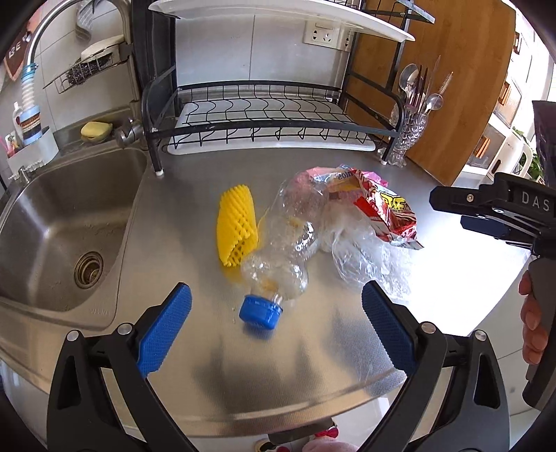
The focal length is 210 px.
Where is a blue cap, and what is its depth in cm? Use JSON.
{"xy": [260, 312], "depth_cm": 14.3}
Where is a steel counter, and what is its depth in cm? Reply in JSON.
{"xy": [285, 369], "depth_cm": 15.0}
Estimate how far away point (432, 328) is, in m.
0.061
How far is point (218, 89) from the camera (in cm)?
40.3
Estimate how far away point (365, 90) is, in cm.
39.9
